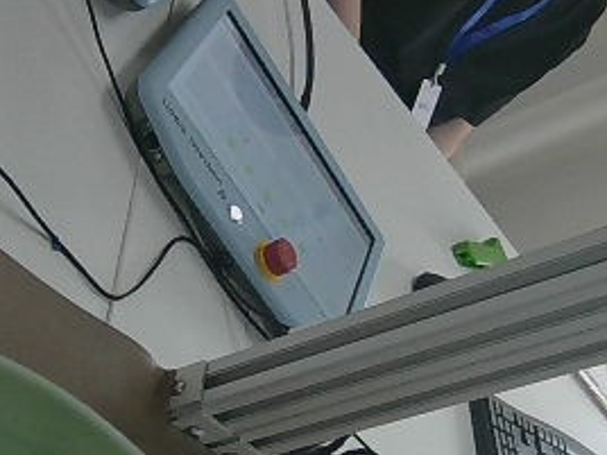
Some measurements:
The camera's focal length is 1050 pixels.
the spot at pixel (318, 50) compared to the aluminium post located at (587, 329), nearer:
the aluminium post located at (587, 329)
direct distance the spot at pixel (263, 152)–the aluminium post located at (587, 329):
484 millimeters
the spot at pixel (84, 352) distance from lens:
519 millimeters
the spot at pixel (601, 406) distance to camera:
1634 millimeters
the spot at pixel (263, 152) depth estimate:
913 millimeters
